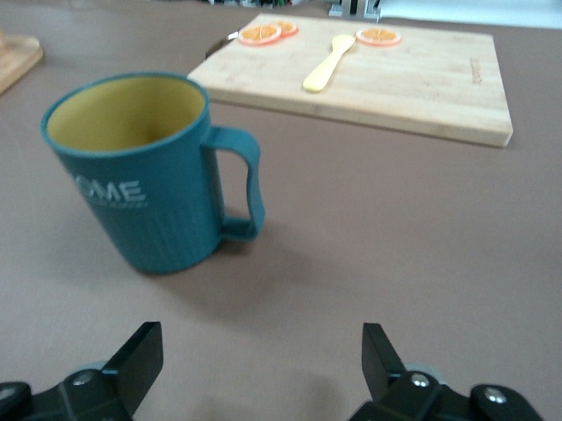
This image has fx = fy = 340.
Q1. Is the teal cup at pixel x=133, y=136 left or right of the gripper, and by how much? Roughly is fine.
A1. Left: 9 centimetres

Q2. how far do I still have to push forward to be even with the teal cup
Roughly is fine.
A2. Around 7 centimetres

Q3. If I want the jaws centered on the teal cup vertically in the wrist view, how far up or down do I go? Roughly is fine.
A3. Up: 11 centimetres

